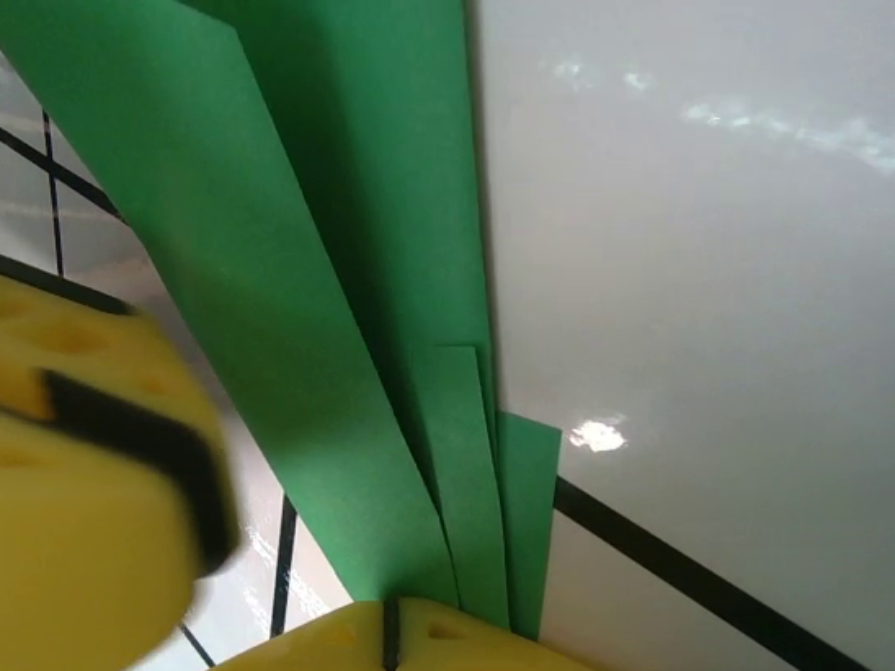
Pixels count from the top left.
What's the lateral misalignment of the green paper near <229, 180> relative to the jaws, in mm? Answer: Roughly 19 millimetres to the left.
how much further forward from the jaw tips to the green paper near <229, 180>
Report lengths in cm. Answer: Looks like 0.6 centimetres.
